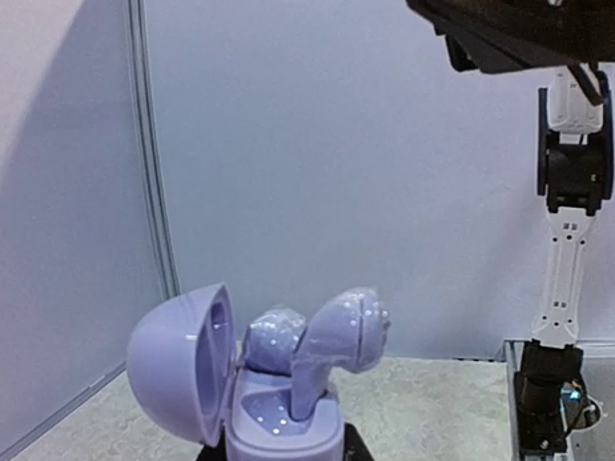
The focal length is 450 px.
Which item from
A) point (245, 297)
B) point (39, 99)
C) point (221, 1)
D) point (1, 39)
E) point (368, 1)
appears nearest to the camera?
point (1, 39)

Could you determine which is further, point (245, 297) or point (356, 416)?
point (245, 297)

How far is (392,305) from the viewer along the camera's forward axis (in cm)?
85.5

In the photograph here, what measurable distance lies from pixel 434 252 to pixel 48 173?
696 mm

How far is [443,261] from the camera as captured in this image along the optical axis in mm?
801

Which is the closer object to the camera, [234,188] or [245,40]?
[245,40]

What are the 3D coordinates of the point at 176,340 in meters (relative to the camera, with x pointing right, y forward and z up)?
(-0.021, 0.071, -0.018)

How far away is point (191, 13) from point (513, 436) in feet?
3.097

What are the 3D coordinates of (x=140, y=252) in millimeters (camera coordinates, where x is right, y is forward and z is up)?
(-361, 937, -50)

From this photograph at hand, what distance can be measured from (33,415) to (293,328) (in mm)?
778

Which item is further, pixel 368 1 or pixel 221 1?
pixel 221 1

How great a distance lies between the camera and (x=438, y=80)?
71.9cm

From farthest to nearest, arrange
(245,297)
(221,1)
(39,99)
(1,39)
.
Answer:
(245,297)
(221,1)
(39,99)
(1,39)

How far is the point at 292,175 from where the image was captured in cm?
85.1

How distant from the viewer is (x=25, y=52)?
0.613m

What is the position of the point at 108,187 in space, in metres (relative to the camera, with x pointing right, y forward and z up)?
(-0.393, 0.835, 0.084)

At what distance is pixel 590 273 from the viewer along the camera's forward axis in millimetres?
718

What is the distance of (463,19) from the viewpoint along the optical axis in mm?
110

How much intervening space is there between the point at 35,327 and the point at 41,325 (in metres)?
0.015

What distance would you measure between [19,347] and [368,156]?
68.4 cm

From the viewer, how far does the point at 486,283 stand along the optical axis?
78.5 cm

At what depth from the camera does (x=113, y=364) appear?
2.758 ft

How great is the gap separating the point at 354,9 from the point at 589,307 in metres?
0.692
